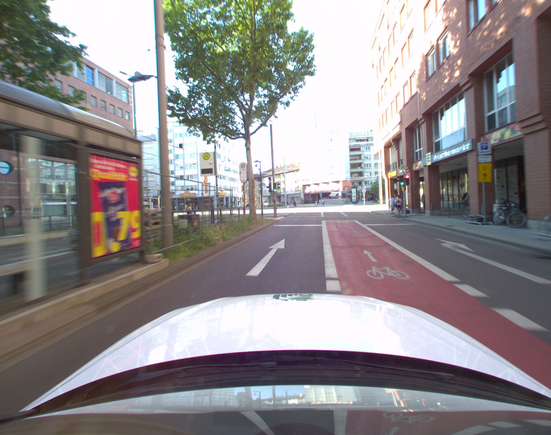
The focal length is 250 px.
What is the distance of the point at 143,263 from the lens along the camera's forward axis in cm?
536

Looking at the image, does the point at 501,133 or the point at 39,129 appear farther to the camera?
the point at 501,133

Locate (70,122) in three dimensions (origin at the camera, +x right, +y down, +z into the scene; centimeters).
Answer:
(-308, -143, 383)

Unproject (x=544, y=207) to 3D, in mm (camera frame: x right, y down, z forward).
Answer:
(9572, -349, 8209)

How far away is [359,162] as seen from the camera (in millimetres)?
77341

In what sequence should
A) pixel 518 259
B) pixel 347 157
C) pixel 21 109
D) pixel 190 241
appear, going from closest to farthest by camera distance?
pixel 21 109
pixel 518 259
pixel 190 241
pixel 347 157

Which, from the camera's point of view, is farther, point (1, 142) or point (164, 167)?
point (164, 167)

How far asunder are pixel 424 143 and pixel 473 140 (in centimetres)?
656

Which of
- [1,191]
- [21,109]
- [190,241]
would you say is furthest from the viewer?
[1,191]

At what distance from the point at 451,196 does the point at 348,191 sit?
181 feet

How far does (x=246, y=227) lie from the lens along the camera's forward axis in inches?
493

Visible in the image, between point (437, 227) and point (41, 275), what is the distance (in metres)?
14.1

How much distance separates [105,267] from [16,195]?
29.0 metres

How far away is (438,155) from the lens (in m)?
15.2

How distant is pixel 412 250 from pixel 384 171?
24145mm

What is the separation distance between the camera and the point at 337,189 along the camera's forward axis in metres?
76.1

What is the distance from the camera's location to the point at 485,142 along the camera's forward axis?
1064 cm

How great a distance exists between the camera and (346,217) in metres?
19.7

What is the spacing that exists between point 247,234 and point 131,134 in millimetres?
6397

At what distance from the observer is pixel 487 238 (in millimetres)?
8379

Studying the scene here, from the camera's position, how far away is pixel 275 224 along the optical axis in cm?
1566

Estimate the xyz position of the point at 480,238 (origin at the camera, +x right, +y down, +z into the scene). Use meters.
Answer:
(7.28, 0.74, 8.39)

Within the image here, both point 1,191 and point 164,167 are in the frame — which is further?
point 1,191
